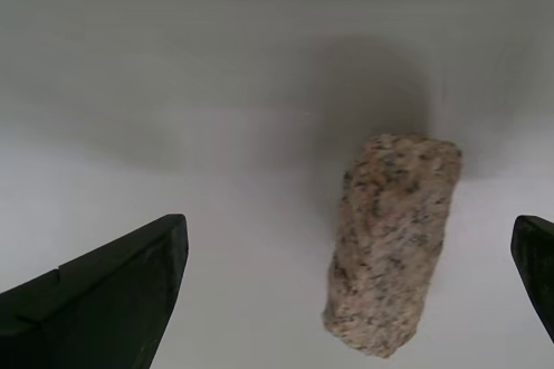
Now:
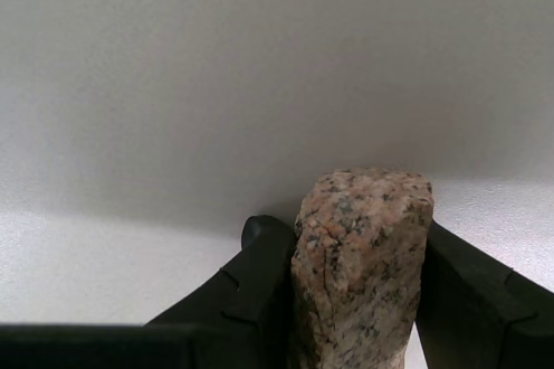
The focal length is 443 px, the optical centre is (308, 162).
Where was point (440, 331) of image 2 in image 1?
on the gripper
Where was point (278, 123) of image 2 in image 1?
[349, 89]
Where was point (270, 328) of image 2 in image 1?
on the gripper
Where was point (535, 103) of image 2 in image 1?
out of view
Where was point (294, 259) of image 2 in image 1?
on the gripper
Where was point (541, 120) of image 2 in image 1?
out of view
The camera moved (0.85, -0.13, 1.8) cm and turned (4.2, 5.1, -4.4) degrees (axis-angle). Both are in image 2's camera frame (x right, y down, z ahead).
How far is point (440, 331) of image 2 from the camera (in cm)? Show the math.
Same point in image 1: it moves with the camera, so can't triangulate
Depth by eye ~ 8.0 cm
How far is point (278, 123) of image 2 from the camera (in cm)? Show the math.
Same point in image 1: (349, 89)
Lens distortion: small
Without the rotation = (349, 89) rotated by (-4.2, -5.1, 4.4) degrees = (313, 124)
Parallax in x = 313 - 278 = 35 px
Pixels from centre = 313 - 308 = 5 px
Depth = (focal length * move right - pixels from centre * move ahead) / parallax = (443 * 0.85 - 5 * 1.8) / 35 = (376.55 - 9) / 35 = 367.55 / 35 = 10.5 cm
